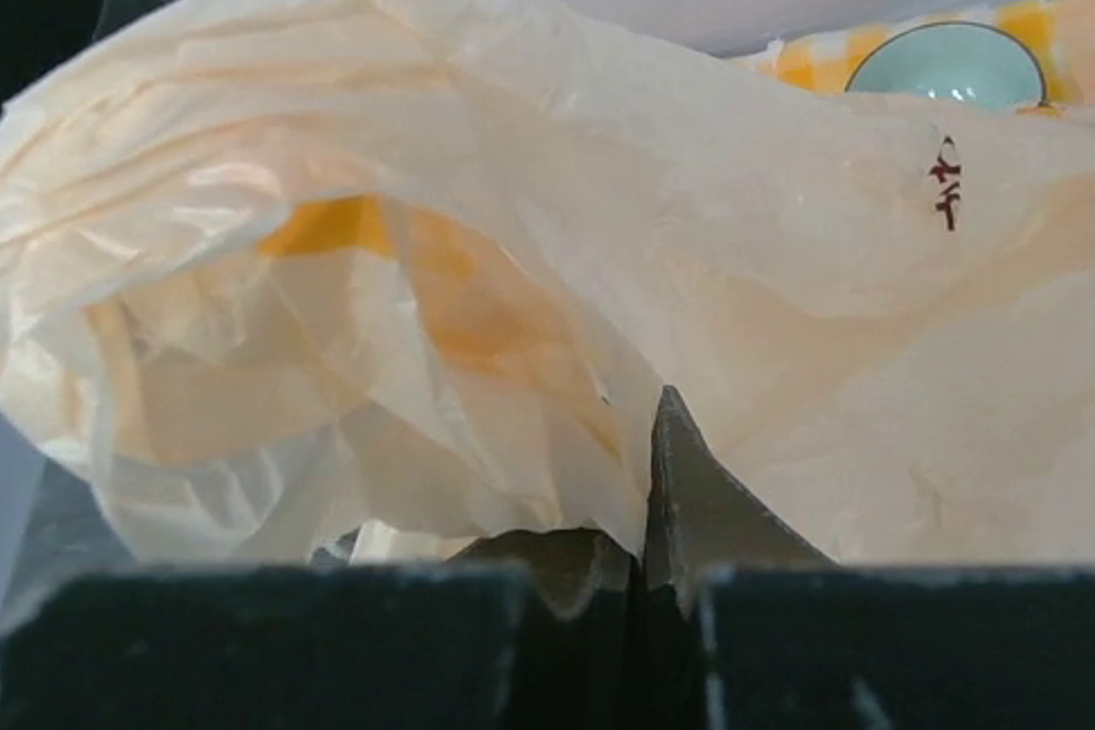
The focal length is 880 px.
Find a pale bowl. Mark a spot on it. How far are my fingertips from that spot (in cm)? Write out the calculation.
Where the fingertips would meet: at (644, 402), depth ≈ 14.9 cm
Pale bowl: at (947, 68), depth ≈ 52.6 cm
Forward = object depth − fingertip depth = 52.6 − 14.9 = 37.7 cm
Right of the fingertips ≈ 17.6 cm
Down from the fingertips ≈ -14.7 cm
Straight-line distance = √(forward² + right² + down²) = √(37.7² + 17.6² + (-14.7)²) = 44.1 cm
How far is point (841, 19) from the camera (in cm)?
62.1
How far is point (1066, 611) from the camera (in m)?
0.03
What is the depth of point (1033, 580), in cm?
3.4
